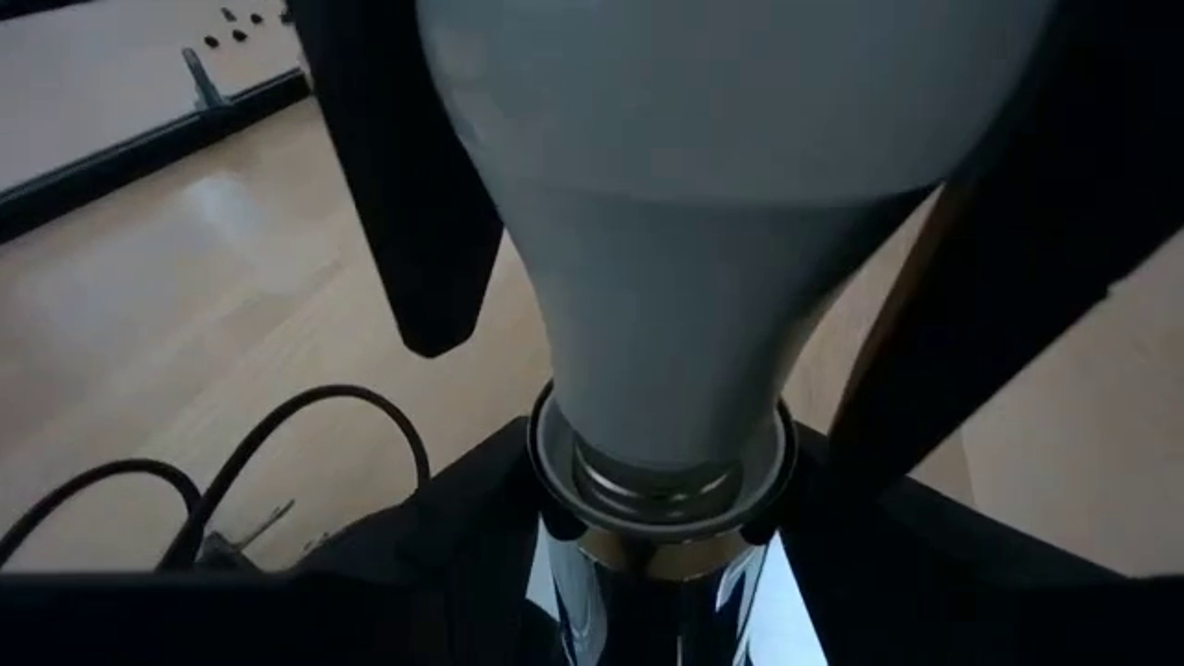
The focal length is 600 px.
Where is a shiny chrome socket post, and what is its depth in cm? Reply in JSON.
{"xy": [655, 554], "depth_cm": 8.3}
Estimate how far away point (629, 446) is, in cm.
7.8
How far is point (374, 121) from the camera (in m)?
0.063
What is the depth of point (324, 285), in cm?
28.2
